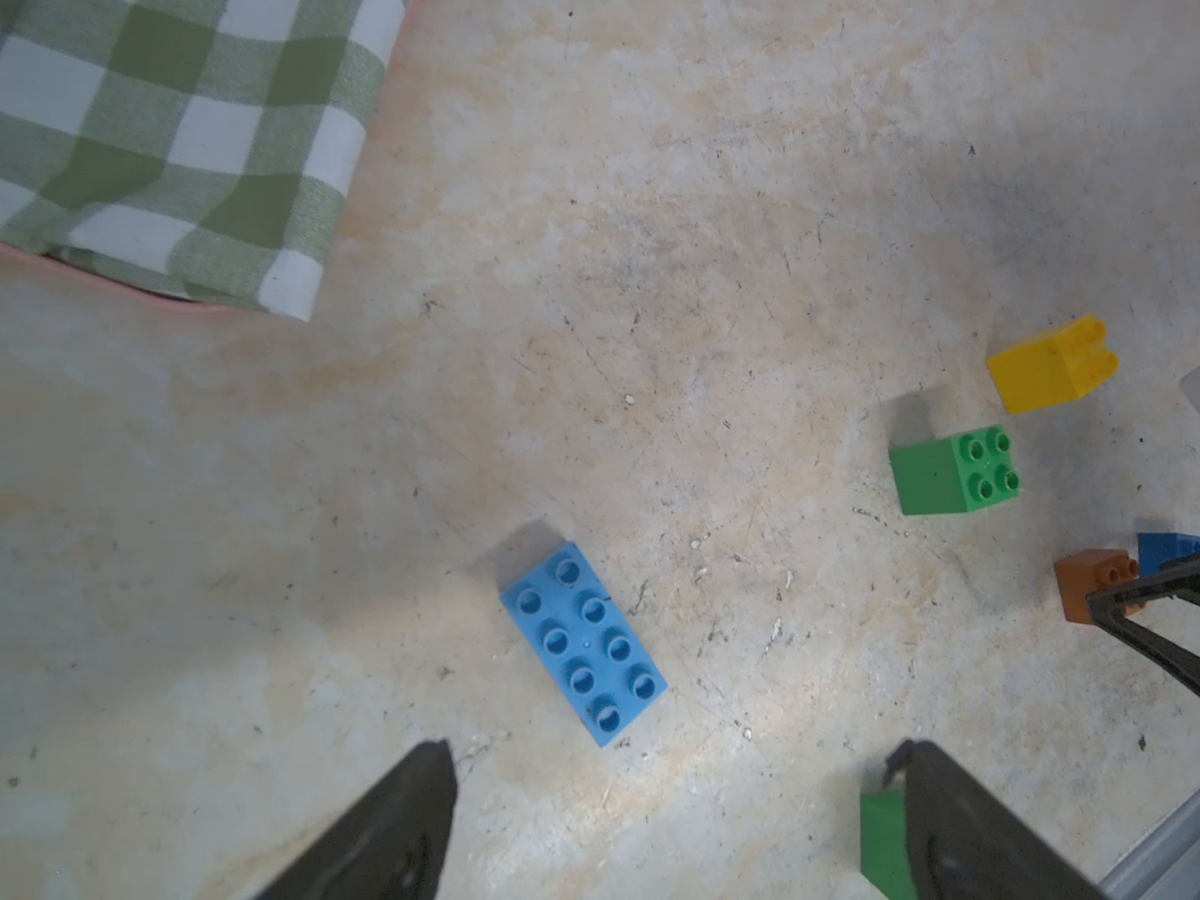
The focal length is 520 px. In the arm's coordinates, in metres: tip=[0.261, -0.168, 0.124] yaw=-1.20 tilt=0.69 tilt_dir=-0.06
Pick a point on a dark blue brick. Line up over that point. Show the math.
Dark blue brick: at (558, 602)
Going straight down, the gripper lands at: (571, 652)
Error right in the picture ≈ -0.005 m
Error up in the picture ≈ 0.016 m
Picture right, in the arm's axes = (cos(yaw), sin(yaw)) = (cos(-1.20), sin(-1.20)) = (0.362, -0.932)
Picture up, in the arm's axes = (-sin(yaw), cos(yaw)) = (0.932, 0.362)
Move = error right * picture right + error up * picture up = -0.005 * (0.362, -0.932) + 0.016 * (0.932, 0.362) = (0.013, 0.010) m
New position = tip + move = (0.261, -0.168) + (0.013, 0.010) = (0.274, -0.158) m
Length of the move = sqrt(0.013^2 + 0.010^2) = 0.016 m
Already lined up (within 0.02 m)? 0.016 < 0.02, so yes
